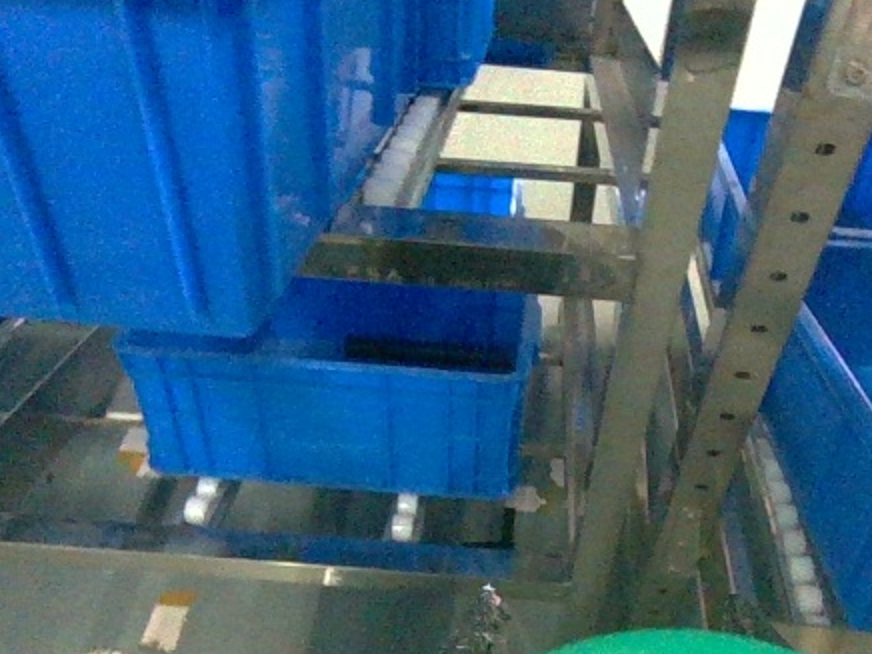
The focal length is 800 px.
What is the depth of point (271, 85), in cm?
36.2
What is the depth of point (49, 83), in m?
0.333
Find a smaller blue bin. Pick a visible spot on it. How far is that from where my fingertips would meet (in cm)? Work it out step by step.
Where the fingertips would meet: pixel (602, 621), depth ≈ 10.1 cm
Smaller blue bin: pixel (371, 387), depth ≈ 83.3 cm
Forward = object depth − fingertip depth = 83.3 − 10.1 = 73.2 cm
Right of the fingertips ≈ -17.5 cm
Down from the fingertips ≈ -7.8 cm
Total distance = √(forward² + right² + down²) = √(73.2² + (-17.5)² + (-7.8)²) = 75.7 cm
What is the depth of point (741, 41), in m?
0.449
